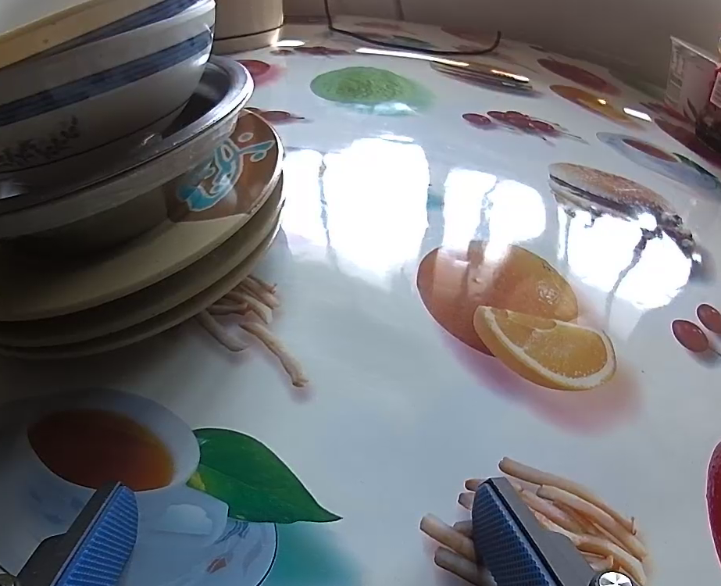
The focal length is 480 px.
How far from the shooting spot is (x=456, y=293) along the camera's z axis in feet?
0.575

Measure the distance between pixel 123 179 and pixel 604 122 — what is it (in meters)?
0.379

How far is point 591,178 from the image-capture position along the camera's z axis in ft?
0.865

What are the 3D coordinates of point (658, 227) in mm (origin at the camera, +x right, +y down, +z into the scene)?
(169, -42, 233)

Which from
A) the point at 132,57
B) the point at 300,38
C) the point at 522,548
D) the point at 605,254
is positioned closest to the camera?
the point at 522,548

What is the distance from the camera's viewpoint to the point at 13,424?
0.119m

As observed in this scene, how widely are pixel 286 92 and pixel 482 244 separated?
196mm

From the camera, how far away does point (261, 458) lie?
0.401 ft

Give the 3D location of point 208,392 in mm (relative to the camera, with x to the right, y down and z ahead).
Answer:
(-45, 29, 136)

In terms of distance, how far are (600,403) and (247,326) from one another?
0.122m

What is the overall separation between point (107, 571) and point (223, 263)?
9.3 cm

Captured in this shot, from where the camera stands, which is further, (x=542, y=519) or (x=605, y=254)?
(x=605, y=254)

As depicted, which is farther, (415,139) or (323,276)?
(415,139)

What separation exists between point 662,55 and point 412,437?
0.692 m

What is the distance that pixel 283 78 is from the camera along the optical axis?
34.1cm

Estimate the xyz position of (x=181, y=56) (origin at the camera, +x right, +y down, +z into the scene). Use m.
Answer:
(-0.050, -0.071, 0.123)

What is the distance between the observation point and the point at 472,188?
23.3 centimetres

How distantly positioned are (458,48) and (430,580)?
51.1 centimetres

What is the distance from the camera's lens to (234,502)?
112mm

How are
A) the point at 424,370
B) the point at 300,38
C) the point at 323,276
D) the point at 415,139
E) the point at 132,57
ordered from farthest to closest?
the point at 300,38, the point at 415,139, the point at 323,276, the point at 424,370, the point at 132,57

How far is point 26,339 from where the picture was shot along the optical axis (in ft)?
0.385

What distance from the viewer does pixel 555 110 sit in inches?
13.68

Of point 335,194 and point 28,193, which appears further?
point 335,194
